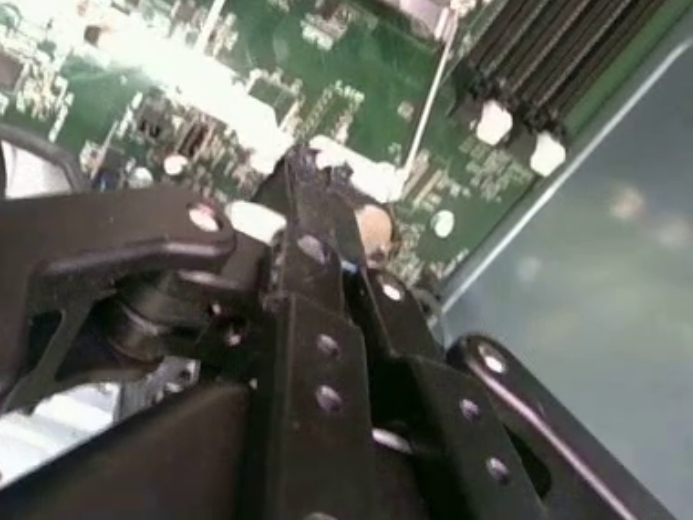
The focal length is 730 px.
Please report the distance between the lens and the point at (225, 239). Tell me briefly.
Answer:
Close to 4.4 inches.
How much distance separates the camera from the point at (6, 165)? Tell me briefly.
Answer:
I'd say 9.0 inches.
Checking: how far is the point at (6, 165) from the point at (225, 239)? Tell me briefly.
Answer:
Close to 6.0 inches.
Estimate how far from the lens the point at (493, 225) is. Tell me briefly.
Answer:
The point at (493, 225) sits about 9.9 inches away.
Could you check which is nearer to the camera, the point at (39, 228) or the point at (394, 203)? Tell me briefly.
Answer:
The point at (39, 228), by the look of it.
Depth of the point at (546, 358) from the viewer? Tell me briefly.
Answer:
It's roughly 8.3 inches from the lens.
